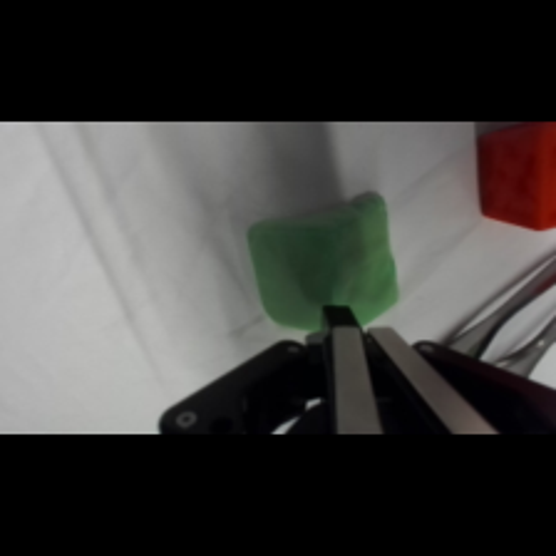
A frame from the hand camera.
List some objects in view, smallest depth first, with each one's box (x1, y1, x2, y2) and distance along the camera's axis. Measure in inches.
1. red block: [479, 122, 556, 231], 6.6 in
2. green cloth: [248, 196, 400, 333], 7.1 in
3. metal fork: [494, 318, 556, 377], 9.3 in

